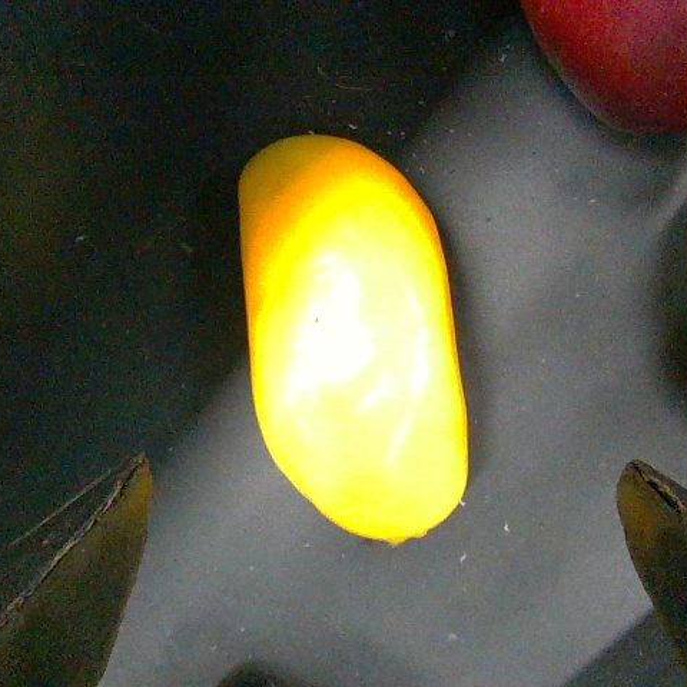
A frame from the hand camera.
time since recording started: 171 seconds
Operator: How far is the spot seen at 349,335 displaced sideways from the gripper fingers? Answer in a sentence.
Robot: It's 0.005 m left.
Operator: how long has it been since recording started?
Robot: it's been 171 seconds.
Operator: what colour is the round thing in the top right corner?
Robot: it's dark red.
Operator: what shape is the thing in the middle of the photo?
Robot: it's a long, rounded oval.
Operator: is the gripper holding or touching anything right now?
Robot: no, the gripper's fingers are open and not touching anything.
